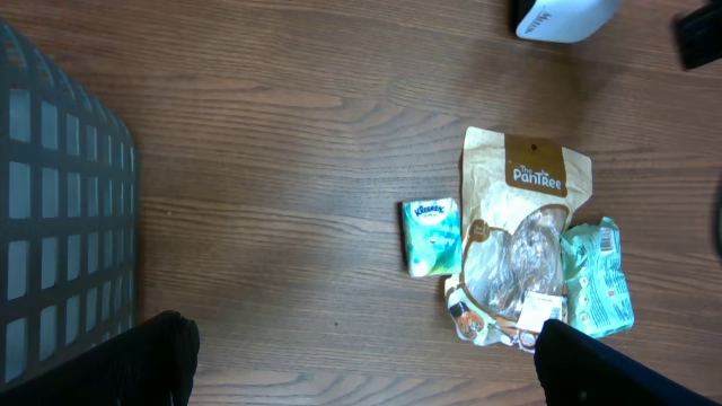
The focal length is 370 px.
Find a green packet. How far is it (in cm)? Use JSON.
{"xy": [596, 276], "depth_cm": 39.3}
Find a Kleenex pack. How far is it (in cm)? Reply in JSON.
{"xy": [430, 235], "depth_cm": 36.0}
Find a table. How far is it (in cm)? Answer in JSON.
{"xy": [271, 134], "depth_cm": 37.0}
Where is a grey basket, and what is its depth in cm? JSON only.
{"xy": [56, 226], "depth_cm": 19.1}
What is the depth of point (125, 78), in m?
0.351
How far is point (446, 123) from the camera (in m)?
0.398
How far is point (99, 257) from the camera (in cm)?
24.2
